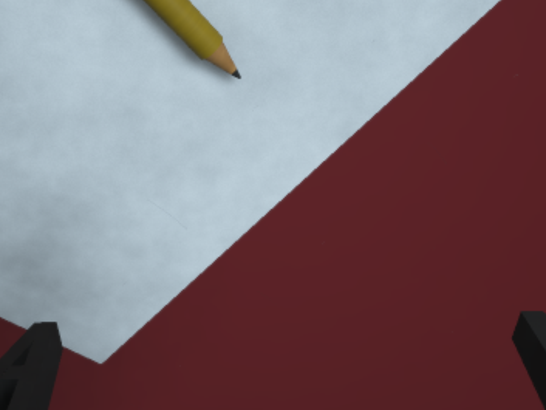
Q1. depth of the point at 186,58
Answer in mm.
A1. 347 millimetres

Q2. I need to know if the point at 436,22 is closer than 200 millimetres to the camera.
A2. no

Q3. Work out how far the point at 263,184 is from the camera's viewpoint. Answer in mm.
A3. 402 millimetres

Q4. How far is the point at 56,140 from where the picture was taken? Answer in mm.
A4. 361 millimetres

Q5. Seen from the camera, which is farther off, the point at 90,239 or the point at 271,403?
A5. the point at 271,403

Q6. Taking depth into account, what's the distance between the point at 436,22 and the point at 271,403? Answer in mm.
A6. 333 millimetres

